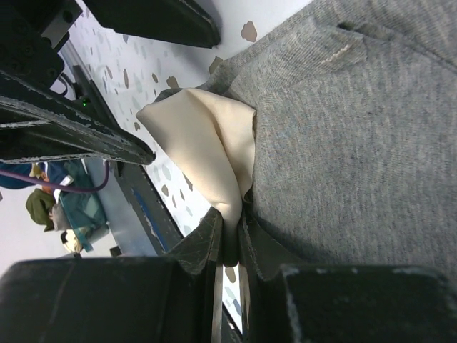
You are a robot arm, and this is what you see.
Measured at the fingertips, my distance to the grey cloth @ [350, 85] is 90 mm.
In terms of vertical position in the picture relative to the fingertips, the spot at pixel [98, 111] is further up.
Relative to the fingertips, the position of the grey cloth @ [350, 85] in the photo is higher.
